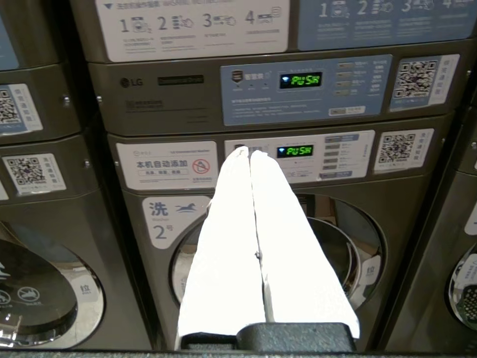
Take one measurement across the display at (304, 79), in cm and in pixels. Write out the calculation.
Physical size ≈ 7.0 cm
Opposite edges: (280, 81), (321, 79)
Size in the image = √((321 - 280)² + (81 - 79)²) = 41 px
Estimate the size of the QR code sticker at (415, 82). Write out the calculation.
Physical size ≈ 6.2 cm
Opposite edges: (415, 61), (416, 97)
Size in the image = √((416 - 415)² + (97 - 61)²) = 36 px
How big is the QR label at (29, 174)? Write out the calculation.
Physical size ≈ 9.8 cm
Opposite edges: (10, 176), (60, 172)
Size in the image = √((60 - 10)² + (176 - 172)²) = 50 px
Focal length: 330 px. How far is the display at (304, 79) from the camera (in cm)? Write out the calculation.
Depth = focal length × physical size / size in the image = 330 × 7.0 / 41 = 56.3 cm
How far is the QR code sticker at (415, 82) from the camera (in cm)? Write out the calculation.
Depth = focal length × physical size / size in the image = 330 × 6.2 / 36 = 56.8 cm
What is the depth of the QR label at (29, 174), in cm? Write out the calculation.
Depth = focal length × physical size / size in the image = 330 × 9.8 / 50 = 64.7 cm
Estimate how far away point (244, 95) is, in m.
0.561
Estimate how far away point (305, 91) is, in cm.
55.9
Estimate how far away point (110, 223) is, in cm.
76.5
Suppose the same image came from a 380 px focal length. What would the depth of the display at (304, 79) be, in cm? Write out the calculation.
Depth = focal length × physical size / size in the image = 380 × 7.0 / 41 = 64.9 cm
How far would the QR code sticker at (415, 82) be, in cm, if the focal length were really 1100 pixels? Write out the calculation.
Depth = focal length × physical size / size in the image = 1100 × 6.2 / 36 = 189.4 cm
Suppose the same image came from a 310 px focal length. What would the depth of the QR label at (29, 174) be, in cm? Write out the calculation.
Depth = focal length × physical size / size in the image = 310 × 9.8 / 50 = 60.8 cm
